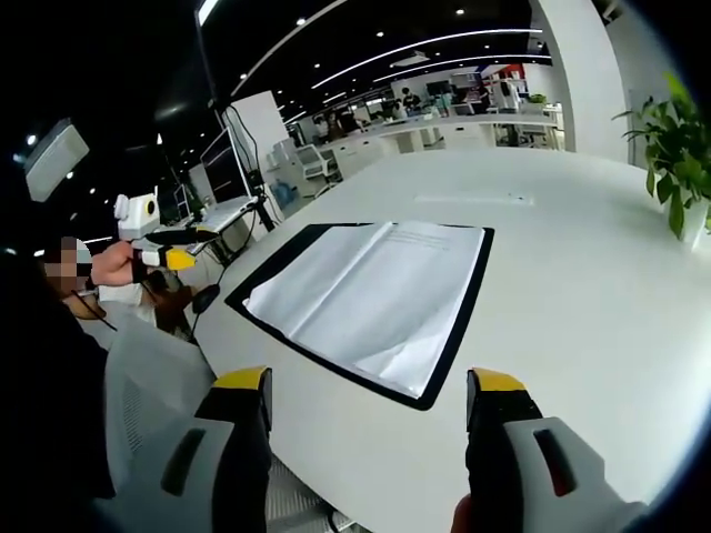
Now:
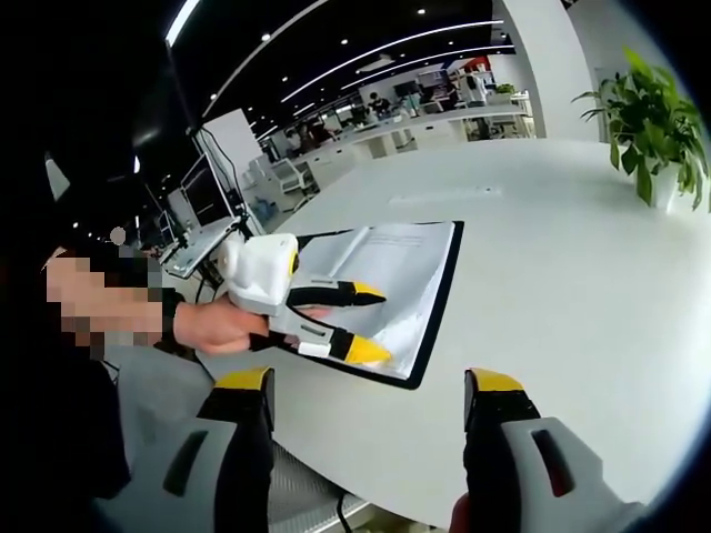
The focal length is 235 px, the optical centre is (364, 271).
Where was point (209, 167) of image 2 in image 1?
[231, 145]
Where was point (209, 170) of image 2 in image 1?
[231, 148]
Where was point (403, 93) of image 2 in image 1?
[435, 92]
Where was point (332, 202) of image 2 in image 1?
[355, 193]
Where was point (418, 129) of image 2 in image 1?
[447, 129]
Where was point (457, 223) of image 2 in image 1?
[487, 230]
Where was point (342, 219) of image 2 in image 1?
[364, 211]
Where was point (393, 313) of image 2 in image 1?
[412, 320]
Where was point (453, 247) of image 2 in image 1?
[482, 254]
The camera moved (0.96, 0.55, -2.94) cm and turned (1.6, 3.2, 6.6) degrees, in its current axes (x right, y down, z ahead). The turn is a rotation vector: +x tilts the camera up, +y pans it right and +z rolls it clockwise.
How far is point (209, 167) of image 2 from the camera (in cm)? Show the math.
Same point in image 1: (231, 145)
Lens distortion: too large to triangulate
Depth ≈ 53.6 cm
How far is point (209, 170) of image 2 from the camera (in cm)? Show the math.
Same point in image 1: (231, 148)
Lens distortion: too large to triangulate
Depth ≈ 54.7 cm
